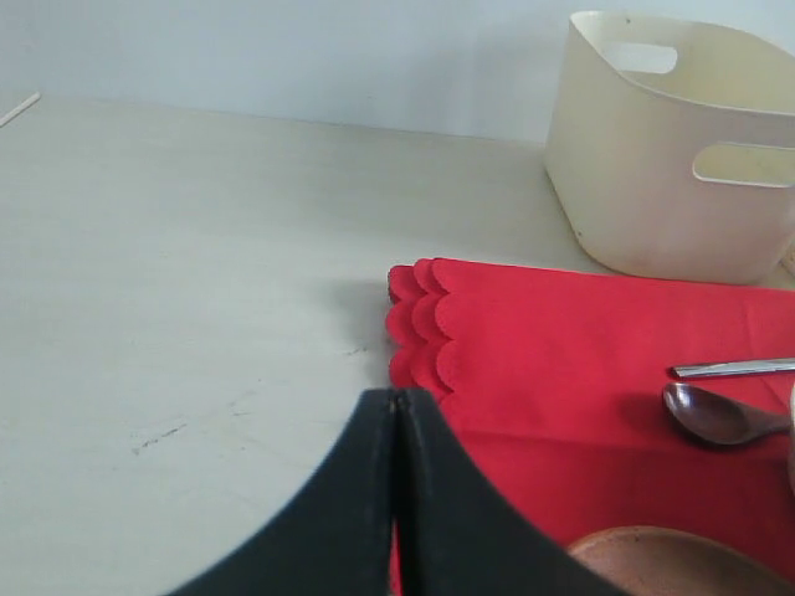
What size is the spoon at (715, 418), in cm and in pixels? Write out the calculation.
Real span ≈ 6.0 cm
Opposite edges: (664, 403), (766, 434)
Apparent span = √((766 - 664)² + (434 - 403)²) = 107 px
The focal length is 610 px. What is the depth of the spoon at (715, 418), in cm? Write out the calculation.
Depth = focal length · real span / apparent span = 610 · 6.0 / 107 = 34.2 cm
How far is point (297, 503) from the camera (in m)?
0.077
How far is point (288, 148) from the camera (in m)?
0.614
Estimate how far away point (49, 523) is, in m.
0.277
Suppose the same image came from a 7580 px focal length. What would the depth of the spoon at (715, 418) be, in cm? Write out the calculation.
Depth = focal length · real span / apparent span = 7580 · 6.0 / 107 = 425.0 cm
